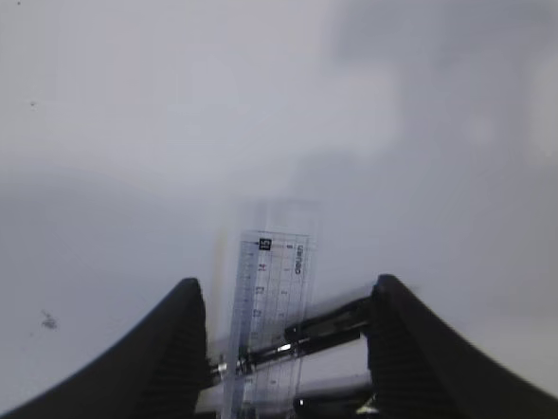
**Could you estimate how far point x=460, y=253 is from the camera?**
About 21.8cm from the camera.

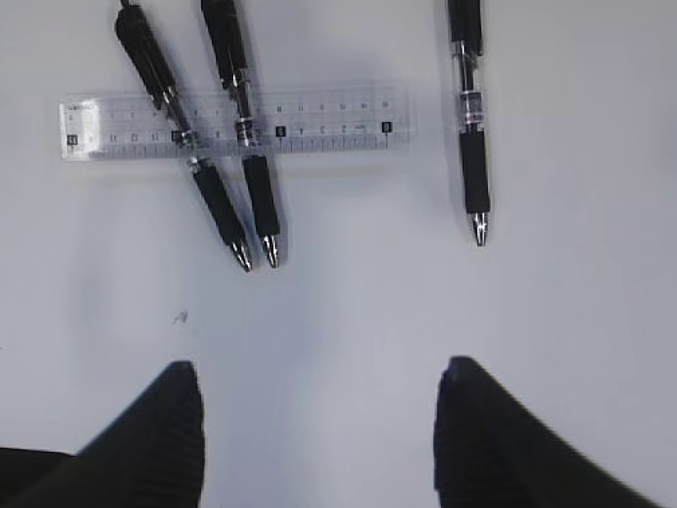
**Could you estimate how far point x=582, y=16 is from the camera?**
About 31.2cm from the camera.

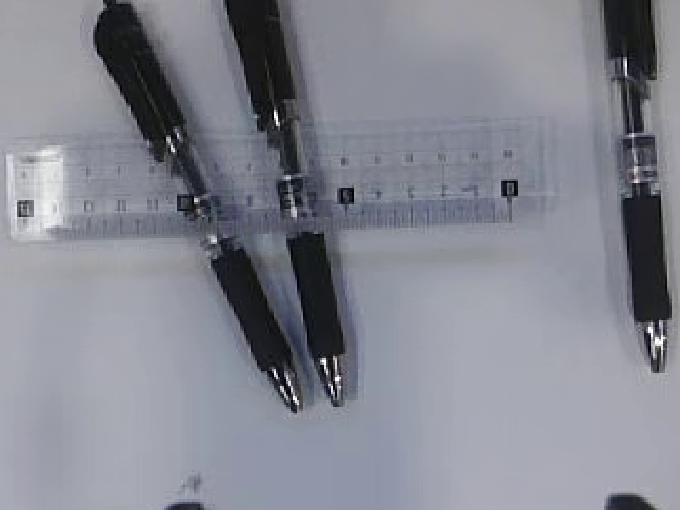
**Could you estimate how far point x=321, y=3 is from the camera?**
About 33.4cm from the camera.

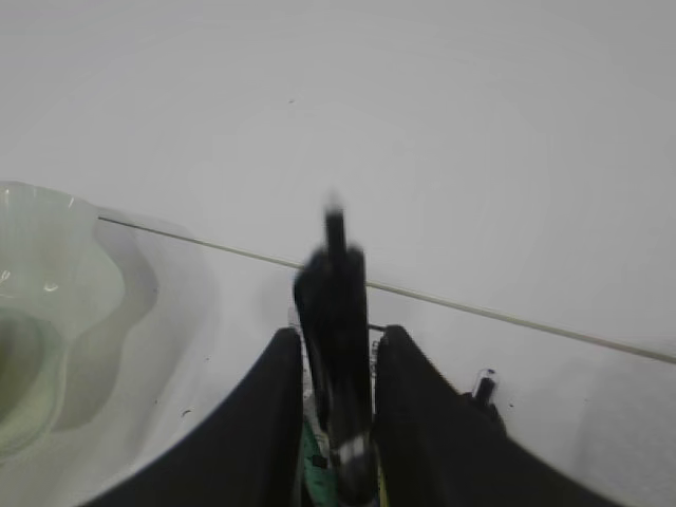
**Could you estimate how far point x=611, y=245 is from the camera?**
About 32.1cm from the camera.

